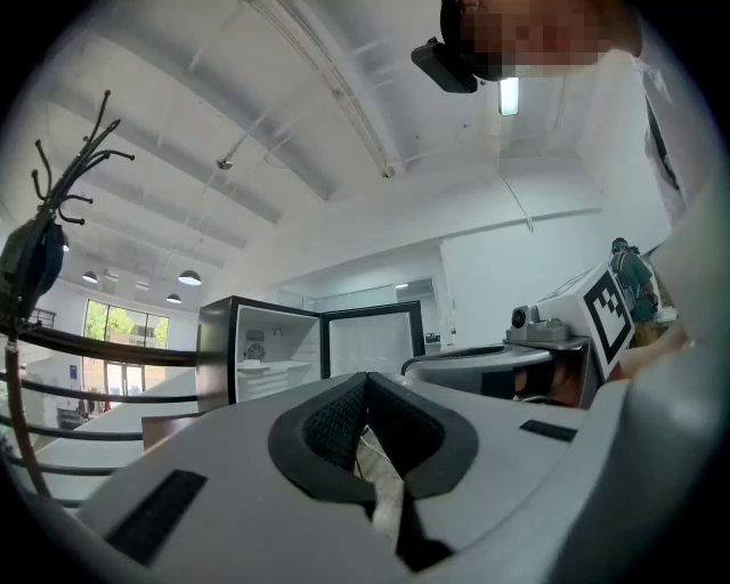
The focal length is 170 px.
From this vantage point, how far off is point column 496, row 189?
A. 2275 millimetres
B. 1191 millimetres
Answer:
A
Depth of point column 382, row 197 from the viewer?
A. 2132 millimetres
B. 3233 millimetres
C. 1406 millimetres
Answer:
B
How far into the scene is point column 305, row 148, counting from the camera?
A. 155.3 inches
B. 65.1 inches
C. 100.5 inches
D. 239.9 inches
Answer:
C
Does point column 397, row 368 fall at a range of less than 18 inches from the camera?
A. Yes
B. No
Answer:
B
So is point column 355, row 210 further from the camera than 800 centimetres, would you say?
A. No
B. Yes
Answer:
A
